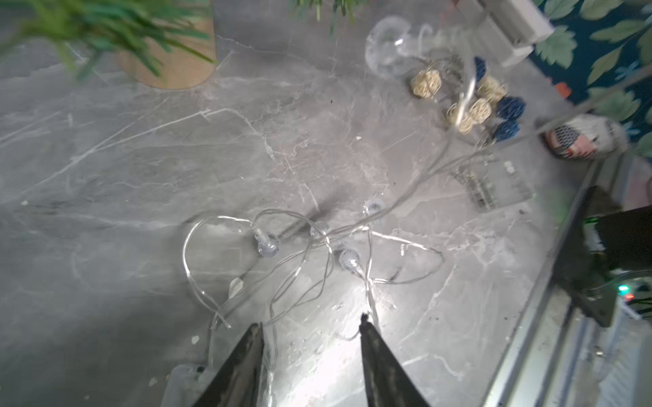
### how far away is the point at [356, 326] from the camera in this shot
around 6.8 inches

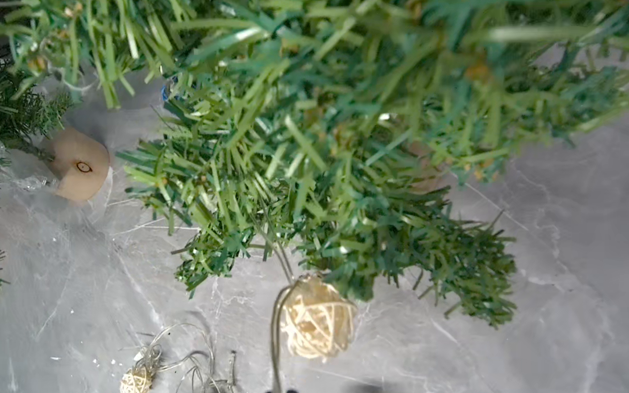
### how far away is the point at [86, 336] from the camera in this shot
around 14.6 inches

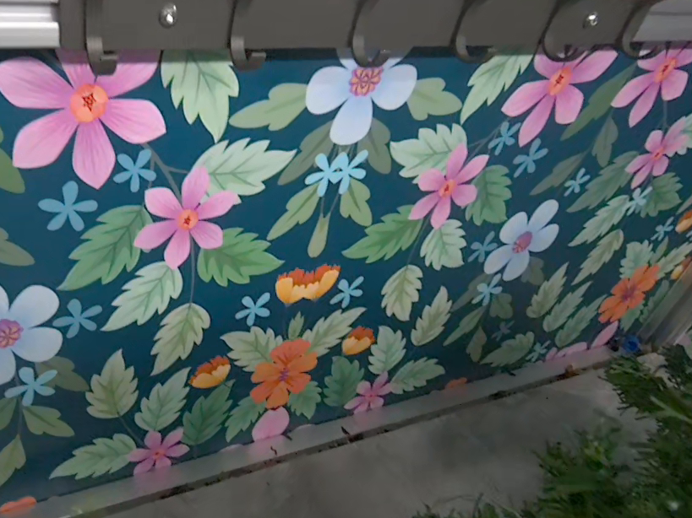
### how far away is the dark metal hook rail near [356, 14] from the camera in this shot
around 12.7 inches

